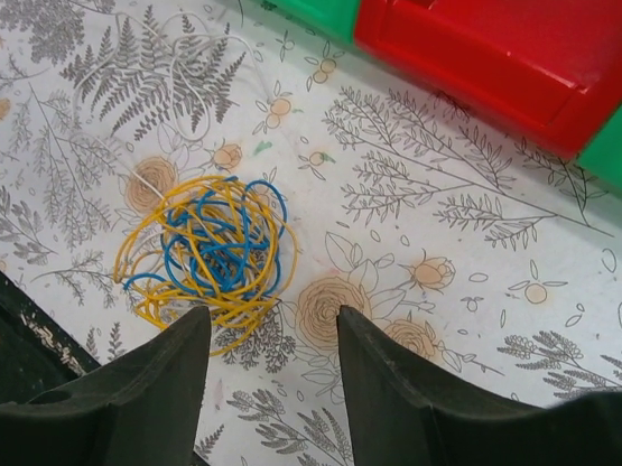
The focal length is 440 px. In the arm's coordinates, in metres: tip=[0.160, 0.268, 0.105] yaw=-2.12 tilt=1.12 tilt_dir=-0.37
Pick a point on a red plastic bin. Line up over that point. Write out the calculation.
Red plastic bin: at (432, 29)
Spot straight below the gripper: (335, 333)
Error right in the image ≈ 0.059 m
Error up in the image ≈ 0.132 m
Image right, in the arm's axes = (cos(yaw), sin(yaw)) = (cos(-2.12), sin(-2.12)) = (-0.522, -0.853)
Image up, in the arm's axes = (-sin(yaw), cos(yaw)) = (0.853, -0.522)
Move = error right × image right + error up × image up = 0.059 × (-0.522, -0.853) + 0.132 × (0.853, -0.522) = (0.082, -0.119) m
Target = tip + move = (0.160, 0.268) + (0.082, -0.119) = (0.242, 0.149) m
Distance to move = √(0.082² + (-0.119)²) = 0.145 m
Already lined up (within 0.02 m)? 0.145 ≥ 0.02, so no
